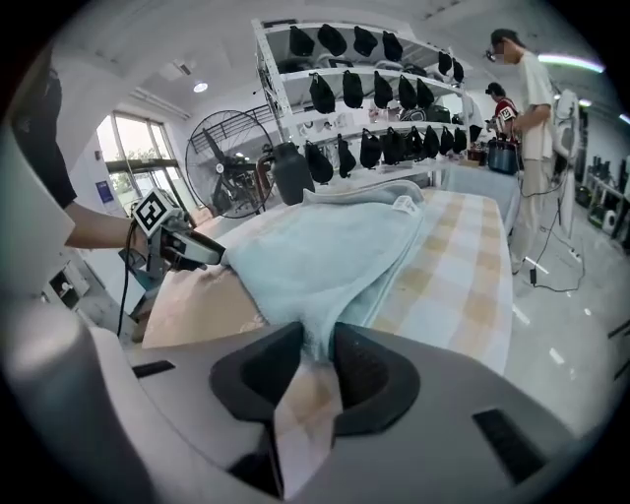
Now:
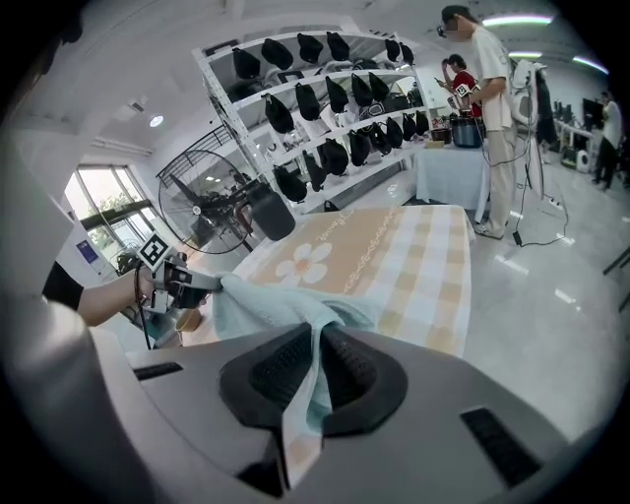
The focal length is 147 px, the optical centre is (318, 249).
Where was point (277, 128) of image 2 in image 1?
[317, 107]
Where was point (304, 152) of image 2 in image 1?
[339, 135]
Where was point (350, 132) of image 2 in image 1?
[389, 129]
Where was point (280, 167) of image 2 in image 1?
[311, 144]
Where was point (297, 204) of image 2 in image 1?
[320, 185]
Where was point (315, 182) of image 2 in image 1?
[343, 168]
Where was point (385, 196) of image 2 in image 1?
hidden
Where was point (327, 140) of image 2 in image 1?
[364, 130]
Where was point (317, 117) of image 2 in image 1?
[359, 106]
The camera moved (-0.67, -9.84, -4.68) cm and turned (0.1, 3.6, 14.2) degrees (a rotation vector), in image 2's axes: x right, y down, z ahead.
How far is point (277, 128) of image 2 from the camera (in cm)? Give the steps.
Match in image 1: (317, 107)
Lens distortion: too large to triangulate
Depth ≈ 74.1 cm
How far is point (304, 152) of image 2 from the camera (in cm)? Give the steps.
Match in image 1: (339, 135)
Lens distortion: too large to triangulate
Depth ≈ 85.0 cm
